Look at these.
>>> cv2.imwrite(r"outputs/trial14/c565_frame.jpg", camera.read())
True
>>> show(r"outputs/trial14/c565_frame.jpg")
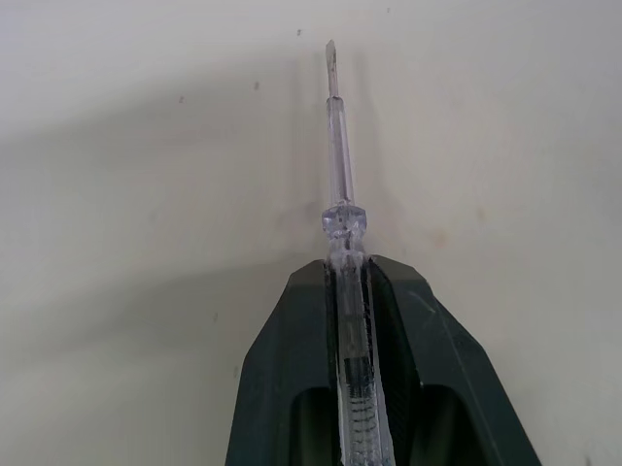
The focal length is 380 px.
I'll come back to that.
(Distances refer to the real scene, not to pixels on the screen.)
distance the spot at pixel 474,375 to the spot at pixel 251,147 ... 92 mm
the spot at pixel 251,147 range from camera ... 122 mm
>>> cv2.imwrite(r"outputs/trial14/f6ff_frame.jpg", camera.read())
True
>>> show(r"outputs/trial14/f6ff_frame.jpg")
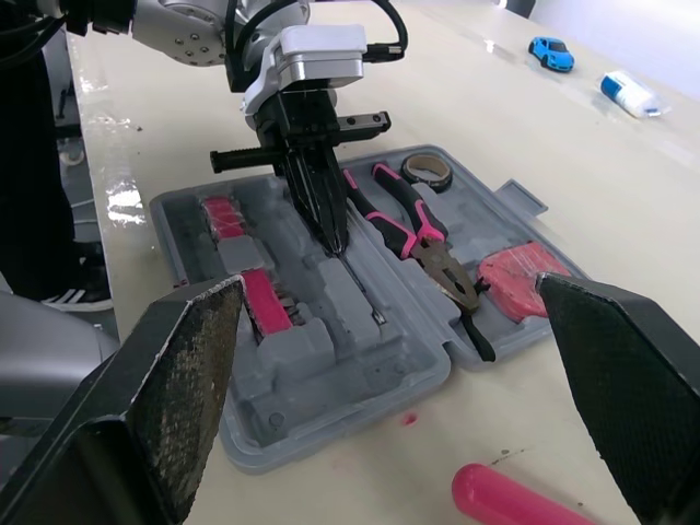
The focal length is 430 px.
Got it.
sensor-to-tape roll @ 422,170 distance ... 362 mm
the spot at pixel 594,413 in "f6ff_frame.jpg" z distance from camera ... 80 mm
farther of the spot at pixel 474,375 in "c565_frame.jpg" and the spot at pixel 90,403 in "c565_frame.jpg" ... The spot at pixel 90,403 in "c565_frame.jpg"
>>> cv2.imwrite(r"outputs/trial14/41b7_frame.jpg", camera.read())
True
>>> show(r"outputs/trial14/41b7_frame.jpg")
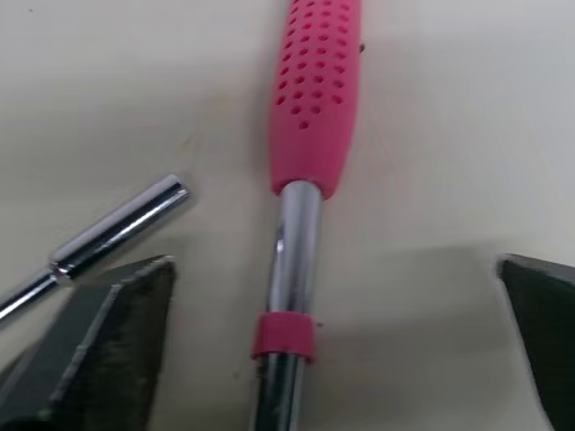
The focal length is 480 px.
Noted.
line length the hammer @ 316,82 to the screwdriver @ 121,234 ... 61 mm
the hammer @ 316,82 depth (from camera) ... 125 mm
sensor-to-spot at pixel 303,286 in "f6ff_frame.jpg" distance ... 264 mm
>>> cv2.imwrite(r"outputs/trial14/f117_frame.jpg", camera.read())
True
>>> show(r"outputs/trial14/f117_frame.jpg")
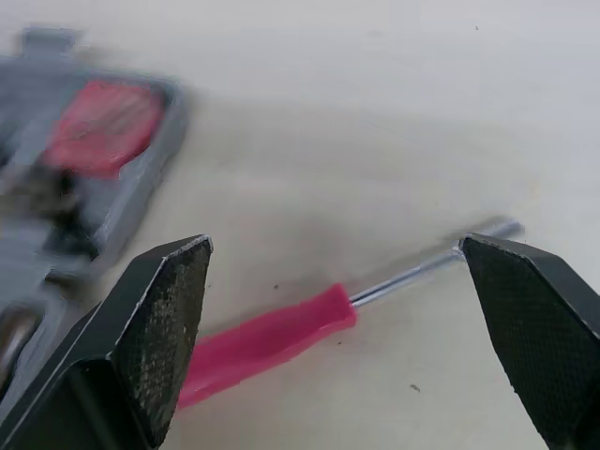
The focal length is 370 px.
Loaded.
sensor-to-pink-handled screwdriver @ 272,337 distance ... 143 mm
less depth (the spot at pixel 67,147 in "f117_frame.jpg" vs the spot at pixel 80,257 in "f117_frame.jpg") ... The spot at pixel 80,257 in "f117_frame.jpg"
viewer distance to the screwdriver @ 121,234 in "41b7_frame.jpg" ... 111 mm
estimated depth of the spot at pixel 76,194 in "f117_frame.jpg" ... 183 mm
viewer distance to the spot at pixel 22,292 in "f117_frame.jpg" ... 157 mm
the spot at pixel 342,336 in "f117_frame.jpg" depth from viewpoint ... 151 mm
